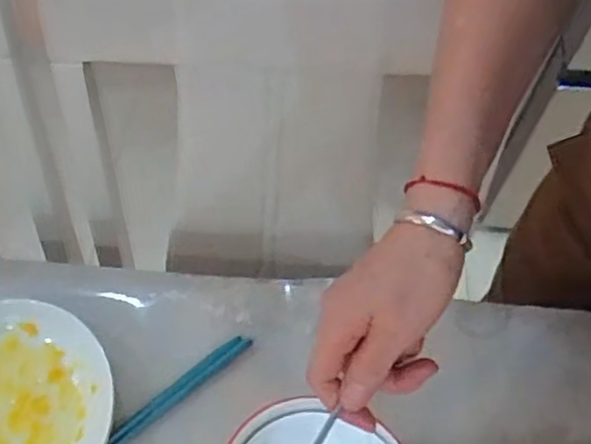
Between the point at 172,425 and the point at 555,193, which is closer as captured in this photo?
the point at 172,425

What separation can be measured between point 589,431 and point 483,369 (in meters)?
0.08

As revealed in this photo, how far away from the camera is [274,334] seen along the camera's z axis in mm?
531

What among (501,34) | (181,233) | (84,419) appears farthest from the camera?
(181,233)

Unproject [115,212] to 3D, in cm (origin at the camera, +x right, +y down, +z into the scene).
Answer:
(-18.4, -1.0, 64.7)

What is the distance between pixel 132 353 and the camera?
527 mm

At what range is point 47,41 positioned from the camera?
50.7 cm

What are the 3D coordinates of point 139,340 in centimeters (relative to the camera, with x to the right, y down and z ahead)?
(-13.0, 9.8, 53.4)

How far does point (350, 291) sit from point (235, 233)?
26.9 cm

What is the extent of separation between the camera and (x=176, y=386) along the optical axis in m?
0.50

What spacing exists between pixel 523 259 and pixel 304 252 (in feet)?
0.67

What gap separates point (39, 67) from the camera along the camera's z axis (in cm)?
52.4

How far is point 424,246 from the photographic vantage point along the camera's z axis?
1.247ft

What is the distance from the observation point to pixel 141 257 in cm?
68.0

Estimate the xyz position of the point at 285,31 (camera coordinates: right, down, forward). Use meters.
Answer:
(-0.009, -0.145, 0.500)

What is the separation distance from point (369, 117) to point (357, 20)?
0.291ft

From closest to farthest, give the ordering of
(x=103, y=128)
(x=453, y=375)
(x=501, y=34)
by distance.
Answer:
(x=501, y=34), (x=453, y=375), (x=103, y=128)

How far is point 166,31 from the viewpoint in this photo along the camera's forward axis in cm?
49.3

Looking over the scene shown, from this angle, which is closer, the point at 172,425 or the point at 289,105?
the point at 172,425

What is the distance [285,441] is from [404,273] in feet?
0.51

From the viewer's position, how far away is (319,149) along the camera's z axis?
57.4 cm

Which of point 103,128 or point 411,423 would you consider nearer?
point 411,423

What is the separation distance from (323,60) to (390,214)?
0.16 metres
